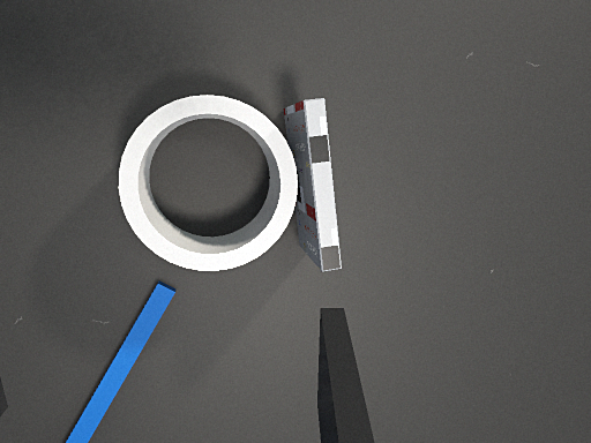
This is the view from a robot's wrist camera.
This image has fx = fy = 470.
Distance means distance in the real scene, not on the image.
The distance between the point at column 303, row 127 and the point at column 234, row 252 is 7.8 cm.
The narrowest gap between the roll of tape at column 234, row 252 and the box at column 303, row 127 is 0.4 cm.
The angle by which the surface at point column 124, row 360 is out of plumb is 89°.
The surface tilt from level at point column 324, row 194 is 0°.
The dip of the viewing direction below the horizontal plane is 76°.
